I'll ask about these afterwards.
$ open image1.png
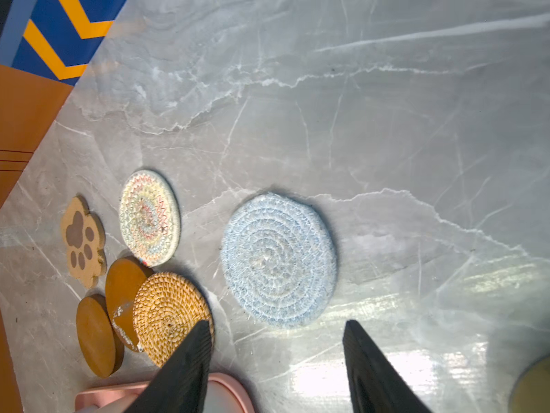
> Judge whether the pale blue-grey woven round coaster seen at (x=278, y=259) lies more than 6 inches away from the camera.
yes
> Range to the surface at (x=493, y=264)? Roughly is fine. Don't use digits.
five inches
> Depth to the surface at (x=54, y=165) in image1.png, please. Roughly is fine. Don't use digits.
fifteen inches
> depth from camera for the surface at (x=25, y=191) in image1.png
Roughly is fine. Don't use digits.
eighteen inches
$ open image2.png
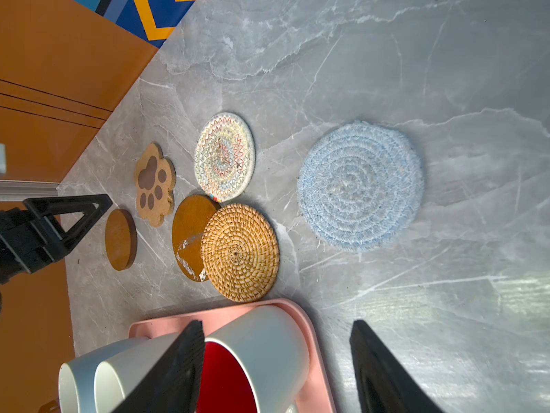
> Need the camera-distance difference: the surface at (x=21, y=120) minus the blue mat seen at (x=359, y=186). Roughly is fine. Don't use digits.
eleven inches
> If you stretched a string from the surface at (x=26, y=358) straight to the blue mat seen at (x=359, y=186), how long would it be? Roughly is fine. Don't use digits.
thirty-three inches
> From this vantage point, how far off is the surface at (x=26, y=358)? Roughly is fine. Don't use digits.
twenty-three inches
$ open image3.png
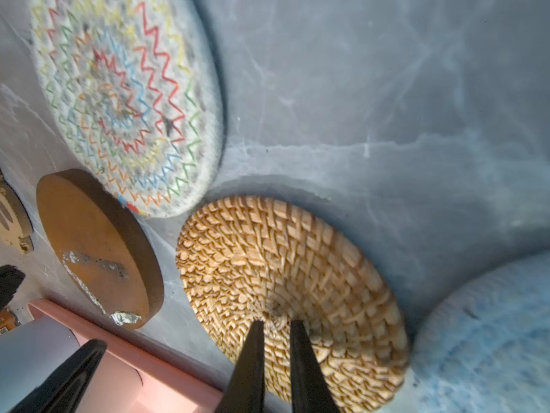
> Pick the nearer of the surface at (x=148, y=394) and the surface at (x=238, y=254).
the surface at (x=238, y=254)
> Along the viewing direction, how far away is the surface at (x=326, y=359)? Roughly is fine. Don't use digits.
four inches
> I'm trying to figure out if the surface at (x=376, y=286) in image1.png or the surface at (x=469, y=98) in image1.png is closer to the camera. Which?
the surface at (x=469, y=98) in image1.png
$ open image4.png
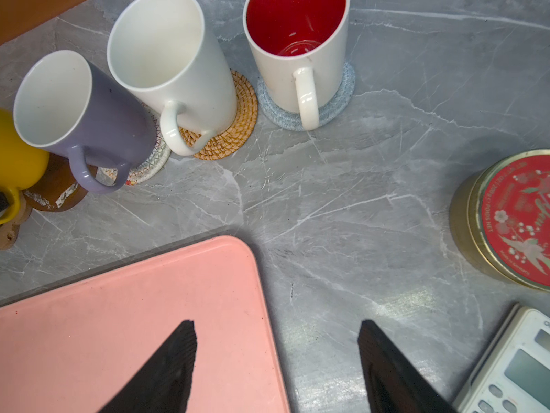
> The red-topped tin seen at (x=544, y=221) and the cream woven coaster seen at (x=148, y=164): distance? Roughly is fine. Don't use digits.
fifteen inches
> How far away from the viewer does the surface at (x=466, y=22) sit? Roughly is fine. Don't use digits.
nine inches
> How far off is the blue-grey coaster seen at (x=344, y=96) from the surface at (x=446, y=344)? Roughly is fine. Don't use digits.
nine inches
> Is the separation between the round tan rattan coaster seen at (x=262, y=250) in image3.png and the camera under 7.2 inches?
yes
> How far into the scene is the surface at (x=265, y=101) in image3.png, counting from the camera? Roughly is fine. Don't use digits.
three inches
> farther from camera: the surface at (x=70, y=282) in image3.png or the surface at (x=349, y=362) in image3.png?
the surface at (x=70, y=282) in image3.png
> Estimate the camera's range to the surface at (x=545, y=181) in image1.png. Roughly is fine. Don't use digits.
five inches
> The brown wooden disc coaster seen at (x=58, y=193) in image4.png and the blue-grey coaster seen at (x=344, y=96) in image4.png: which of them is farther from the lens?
the brown wooden disc coaster
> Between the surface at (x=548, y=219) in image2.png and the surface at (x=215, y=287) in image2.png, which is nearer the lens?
the surface at (x=548, y=219) in image2.png
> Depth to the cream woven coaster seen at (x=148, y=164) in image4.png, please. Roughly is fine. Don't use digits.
eleven inches
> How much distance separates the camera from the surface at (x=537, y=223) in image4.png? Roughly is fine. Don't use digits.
six inches
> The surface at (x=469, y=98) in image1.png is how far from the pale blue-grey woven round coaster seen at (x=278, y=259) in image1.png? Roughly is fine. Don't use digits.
six inches
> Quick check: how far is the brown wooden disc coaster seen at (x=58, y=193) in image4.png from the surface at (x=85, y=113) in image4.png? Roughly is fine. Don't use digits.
six inches
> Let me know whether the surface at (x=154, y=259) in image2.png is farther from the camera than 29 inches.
no
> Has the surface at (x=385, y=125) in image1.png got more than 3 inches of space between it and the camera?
yes
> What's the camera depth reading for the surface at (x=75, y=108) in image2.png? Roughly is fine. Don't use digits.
nineteen inches
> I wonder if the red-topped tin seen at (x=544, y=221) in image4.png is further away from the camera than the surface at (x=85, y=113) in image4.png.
no
